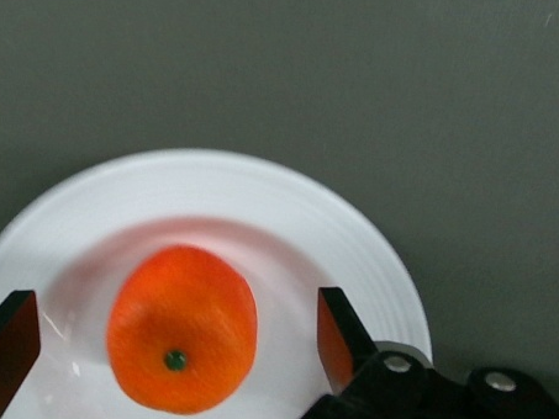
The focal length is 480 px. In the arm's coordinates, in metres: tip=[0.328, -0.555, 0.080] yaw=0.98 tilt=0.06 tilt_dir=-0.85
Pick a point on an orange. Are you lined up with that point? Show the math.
Orange: pixel (183, 324)
Spot straight below the gripper: (187, 267)
Error right in the picture ≈ -0.001 m
Error up in the picture ≈ -0.015 m
Picture right, in the arm's axes = (cos(yaw), sin(yaw)) = (cos(0.98), sin(0.98)) = (0.557, 0.830)
Picture up, in the arm's axes = (-sin(yaw), cos(yaw)) = (-0.830, 0.557)
Move = error right · picture right + error up · picture up = -0.001 · (0.557, 0.830) + (-0.015) · (-0.830, 0.557) = (0.012, -0.009) m
Goal = tip + move = (0.328, -0.555) + (0.012, -0.009) = (0.340, -0.564) m
Length of the move = √(0.012² + (-0.009)²) = 0.015 m
Lined up (within 0.02 m)? 0.015 < 0.02, so yes
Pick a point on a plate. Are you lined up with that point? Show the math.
Plate: pixel (284, 229)
Spot straight below the gripper: (187, 267)
Error right in the picture ≈ 0.044 m
Error up in the picture ≈ 0.009 m
Picture right, in the arm's axes = (cos(yaw), sin(yaw)) = (cos(0.98), sin(0.98)) = (0.557, 0.830)
Picture up, in the arm's axes = (-sin(yaw), cos(yaw)) = (-0.830, 0.557)
Move = error right · picture right + error up · picture up = 0.044 · (0.557, 0.830) + 0.009 · (-0.830, 0.557) = (0.017, 0.042) m
Goal = tip + move = (0.328, -0.555) + (0.017, 0.042) = (0.345, -0.513) m
Length of the move = √(0.017² + 0.042²) = 0.045 m
Lined up (within 0.02 m)? 0.045 ≥ 0.02, so no
